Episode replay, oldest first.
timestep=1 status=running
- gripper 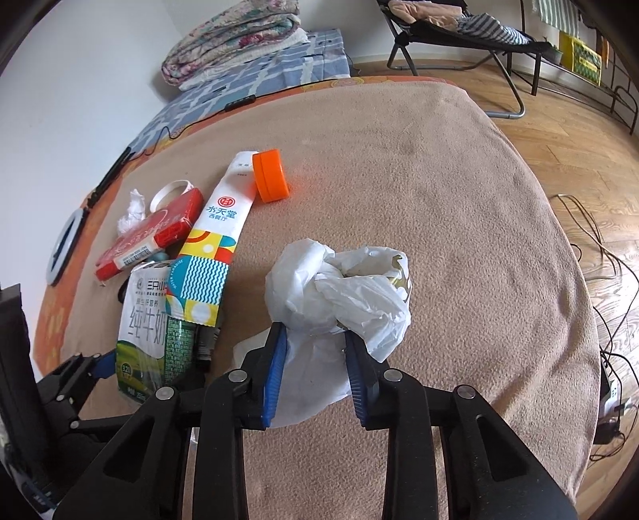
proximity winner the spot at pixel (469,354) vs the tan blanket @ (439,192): The spot at pixel (469,354)
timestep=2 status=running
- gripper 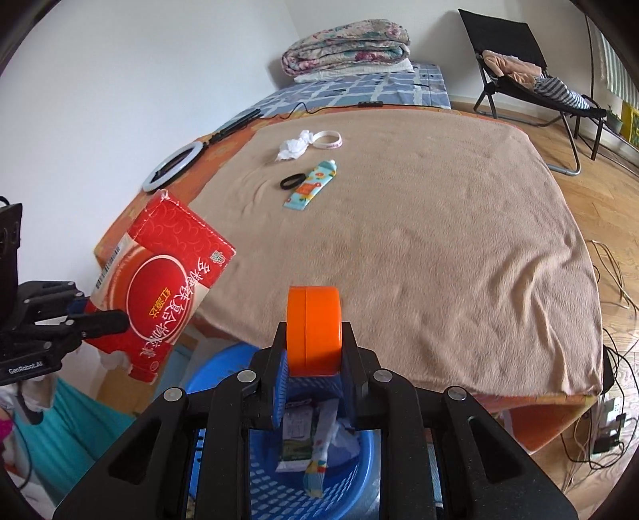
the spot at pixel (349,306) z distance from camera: 214mm
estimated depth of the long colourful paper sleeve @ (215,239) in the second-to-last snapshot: 160mm
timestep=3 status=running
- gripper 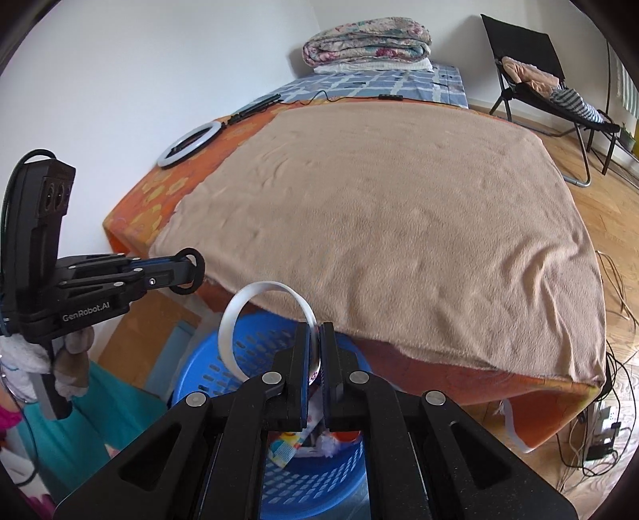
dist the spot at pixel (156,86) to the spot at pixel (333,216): 891mm
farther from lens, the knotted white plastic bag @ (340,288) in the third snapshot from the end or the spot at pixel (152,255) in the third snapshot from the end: The spot at pixel (152,255) in the third snapshot from the end
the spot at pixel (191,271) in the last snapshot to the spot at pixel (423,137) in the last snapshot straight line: 395mm
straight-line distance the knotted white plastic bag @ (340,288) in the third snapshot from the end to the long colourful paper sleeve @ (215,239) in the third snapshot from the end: 98mm
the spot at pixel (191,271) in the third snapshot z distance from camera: 173mm
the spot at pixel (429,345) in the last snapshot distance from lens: 168mm
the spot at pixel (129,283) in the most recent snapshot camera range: 132mm
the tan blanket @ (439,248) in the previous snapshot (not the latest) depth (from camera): 221mm
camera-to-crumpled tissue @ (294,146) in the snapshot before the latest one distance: 387mm
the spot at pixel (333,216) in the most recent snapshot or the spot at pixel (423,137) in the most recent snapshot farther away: The spot at pixel (423,137) in the most recent snapshot
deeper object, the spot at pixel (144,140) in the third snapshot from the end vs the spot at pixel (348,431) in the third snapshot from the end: The spot at pixel (144,140) in the third snapshot from the end
